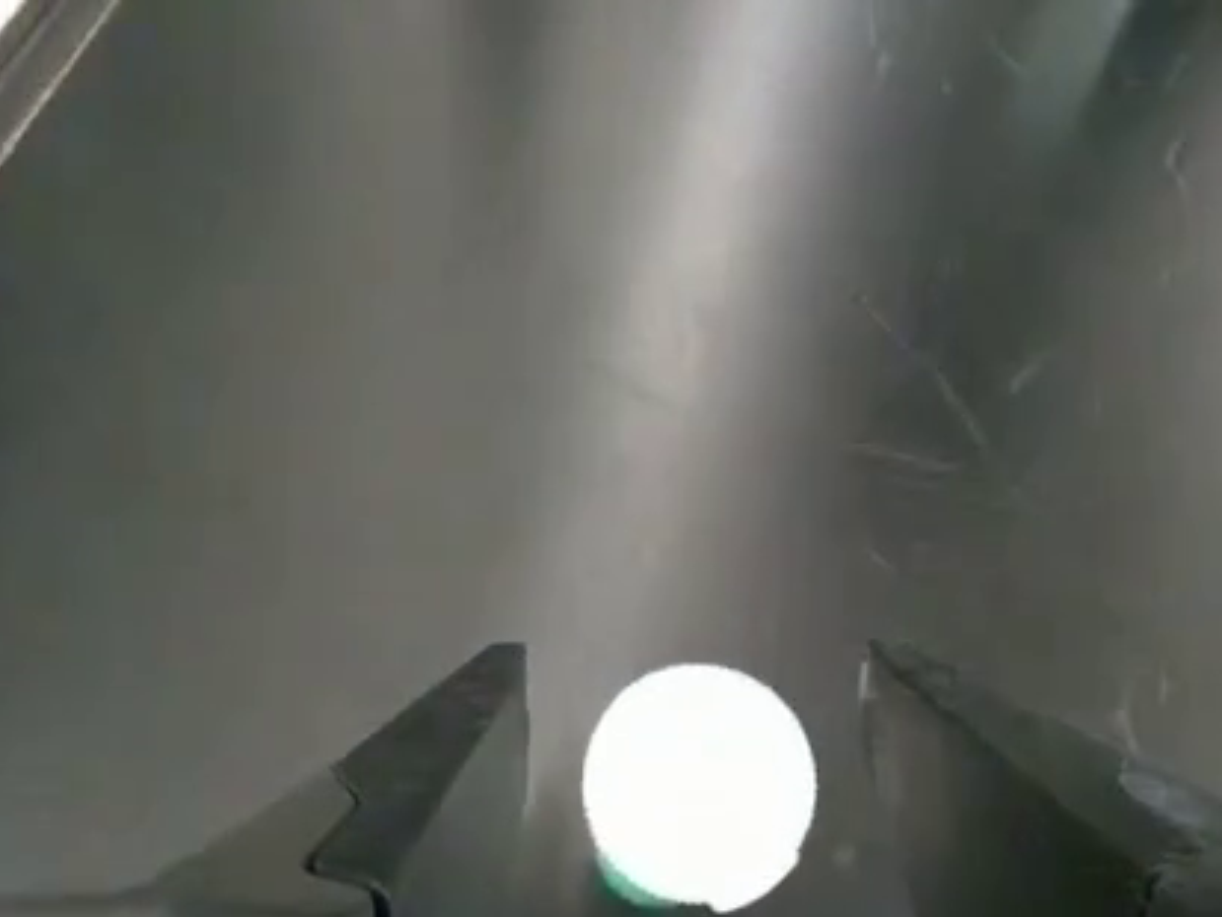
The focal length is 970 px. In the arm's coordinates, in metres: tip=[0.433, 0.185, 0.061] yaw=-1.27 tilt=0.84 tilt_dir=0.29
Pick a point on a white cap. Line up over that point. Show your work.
White cap: pixel (699, 785)
Spot straight below the gripper: (717, 686)
Error right in the picture ≈ -0.003 m
Error up in the picture ≈ -0.012 m
Picture right, in the arm's axes = (cos(yaw), sin(yaw)) = (cos(-1.27), sin(-1.27)) = (0.296, -0.955)
Picture up, in the arm's axes = (-sin(yaw), cos(yaw)) = (0.955, 0.296)
Move = error right × picture right + error up × picture up = -0.003 × (0.296, -0.955) + (-0.012) × (0.955, 0.296) = (-0.012, -0.001) m
New position = tip + move = (0.433, 0.185) + (-0.012, -0.001) = (0.421, 0.184) m
Length of the move = √((-0.012)² + (-0.001)²) = 0.012 m
Lined up already (within 0.02 m)? 0.012 < 0.02, so yes
